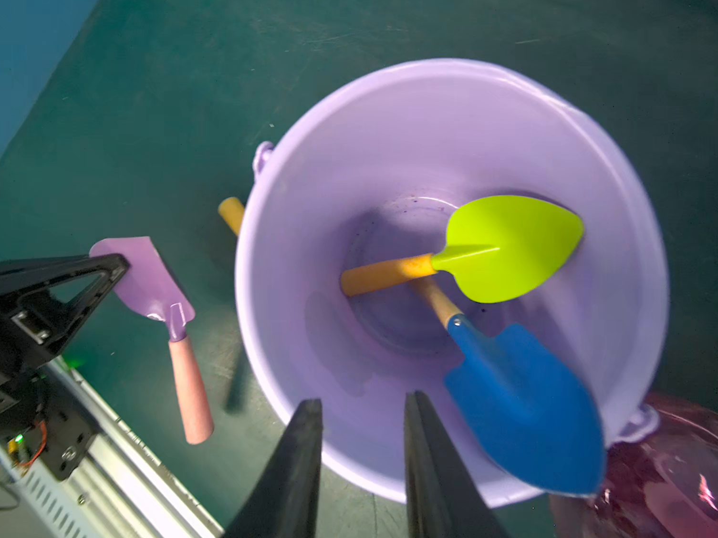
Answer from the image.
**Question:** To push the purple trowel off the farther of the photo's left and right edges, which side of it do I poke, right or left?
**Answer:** left

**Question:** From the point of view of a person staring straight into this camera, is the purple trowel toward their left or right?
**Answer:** right

